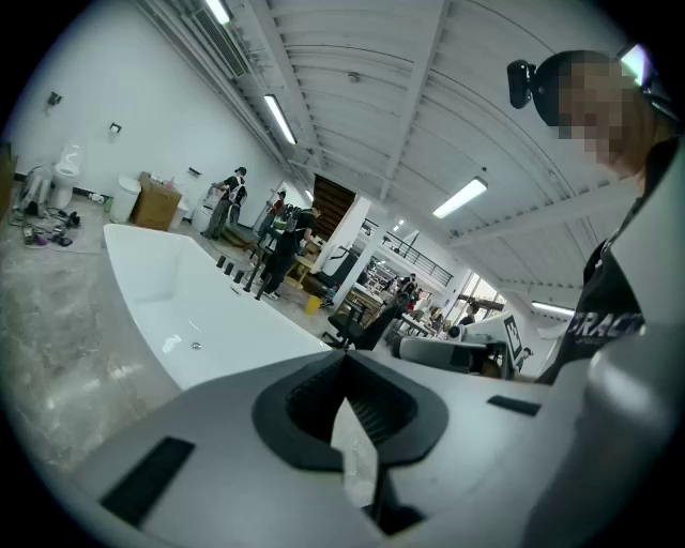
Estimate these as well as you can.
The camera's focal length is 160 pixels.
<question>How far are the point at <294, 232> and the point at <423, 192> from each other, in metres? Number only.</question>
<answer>2.21</answer>
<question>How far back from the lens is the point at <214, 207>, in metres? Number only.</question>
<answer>2.88</answer>
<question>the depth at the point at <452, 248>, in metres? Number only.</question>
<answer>3.20</answer>
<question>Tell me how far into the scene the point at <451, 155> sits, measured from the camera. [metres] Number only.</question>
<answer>1.43</answer>
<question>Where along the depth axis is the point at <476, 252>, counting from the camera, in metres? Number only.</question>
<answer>2.89</answer>
